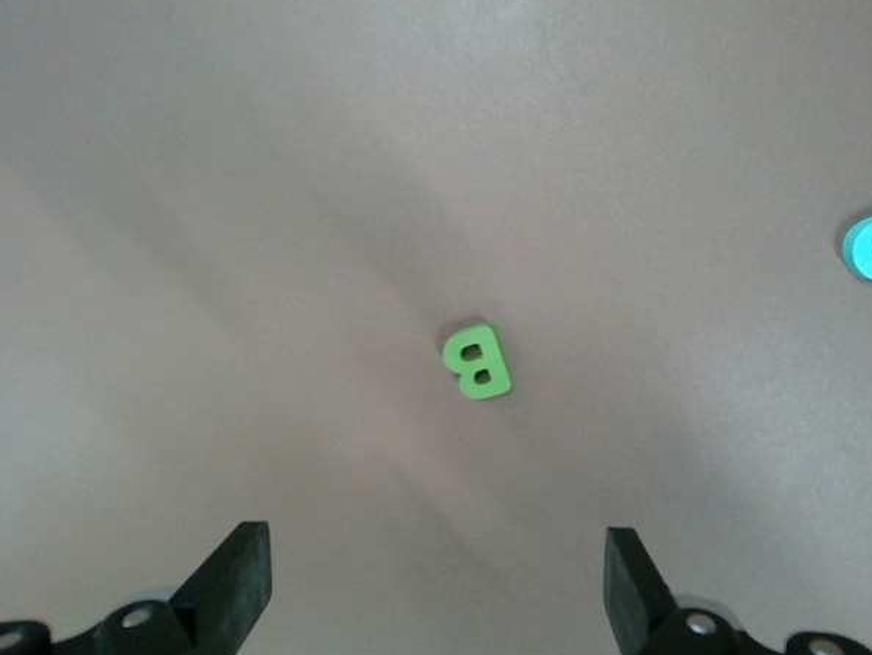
Q1. Before grasping the turquoise C-shaped letter located at (862, 257), what lateral and vertical alignment move is needed in centimetres?
A1. right by 16.4; up by 8.9

Q2. Is the small green letter located at (474, 357) leftwards compared to the claw? Yes or no?
A2. No

Q3. How much do I need to move up or down, in my own frame, to center the gripper on the small green letter located at (474, 357) in centimetres?
A3. up by 4.6

Q4. I need the approach-axis distance from the fingertips to the turquoise C-shaped letter located at (862, 257). Report lengths in centimetres. Number only.
A4. 6.7

Q5. how much further forward from the gripper tips to the small green letter located at (474, 357)
Report lengths in centimetres. Number only.
A5. 9.3

